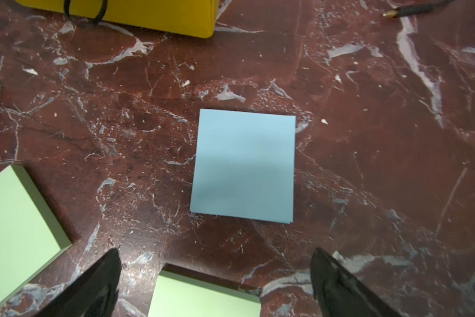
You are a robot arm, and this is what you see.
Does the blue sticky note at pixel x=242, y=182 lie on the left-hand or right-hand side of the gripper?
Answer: right
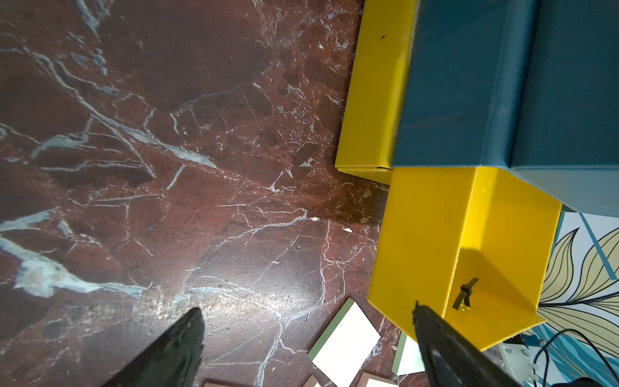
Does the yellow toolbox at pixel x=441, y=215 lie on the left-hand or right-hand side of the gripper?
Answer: right
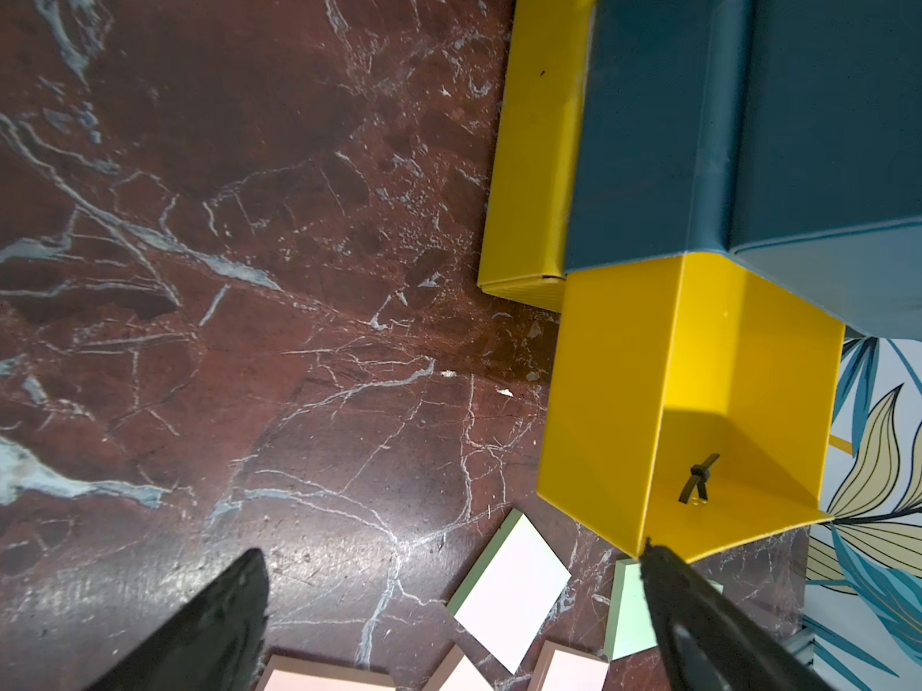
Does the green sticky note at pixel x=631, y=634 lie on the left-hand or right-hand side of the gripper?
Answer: right
